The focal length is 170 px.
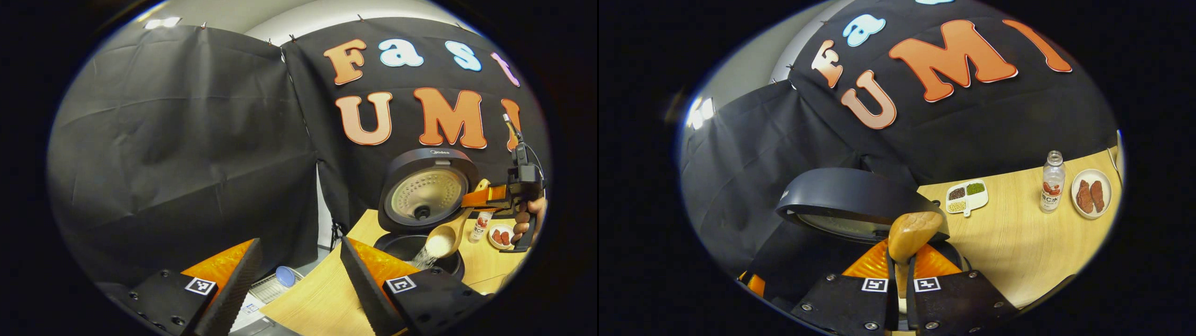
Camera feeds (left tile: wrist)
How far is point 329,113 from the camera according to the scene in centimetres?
97.7

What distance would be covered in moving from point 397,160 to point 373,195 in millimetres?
728

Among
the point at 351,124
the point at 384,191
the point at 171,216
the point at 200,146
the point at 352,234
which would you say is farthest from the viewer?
the point at 351,124

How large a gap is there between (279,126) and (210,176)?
1.594 ft

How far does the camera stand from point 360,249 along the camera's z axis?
0.113 metres

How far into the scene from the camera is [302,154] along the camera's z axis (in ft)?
3.222

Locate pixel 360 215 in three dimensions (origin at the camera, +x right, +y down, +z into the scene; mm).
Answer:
(440, 371, 1083)

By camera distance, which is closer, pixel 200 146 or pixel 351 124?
pixel 200 146

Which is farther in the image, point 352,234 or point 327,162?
point 327,162

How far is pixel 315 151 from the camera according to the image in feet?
3.568

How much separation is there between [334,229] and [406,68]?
4.181 ft

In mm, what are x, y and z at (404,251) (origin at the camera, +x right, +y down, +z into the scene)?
(307, 266, 354)

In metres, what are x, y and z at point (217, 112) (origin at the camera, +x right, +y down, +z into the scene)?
(-0.319, -0.252, 0.581)

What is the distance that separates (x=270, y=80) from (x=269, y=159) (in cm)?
54.2

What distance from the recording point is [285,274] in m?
1.085

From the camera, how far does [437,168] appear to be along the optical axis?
0.228 metres

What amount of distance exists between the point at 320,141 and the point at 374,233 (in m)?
0.691

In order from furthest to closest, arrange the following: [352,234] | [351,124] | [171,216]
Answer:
[351,124], [352,234], [171,216]

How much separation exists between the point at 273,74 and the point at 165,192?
0.931 metres

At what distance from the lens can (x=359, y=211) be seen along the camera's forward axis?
42.31 inches

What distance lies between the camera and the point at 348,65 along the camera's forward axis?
769mm

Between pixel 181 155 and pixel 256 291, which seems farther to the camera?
pixel 256 291

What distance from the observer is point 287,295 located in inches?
14.25
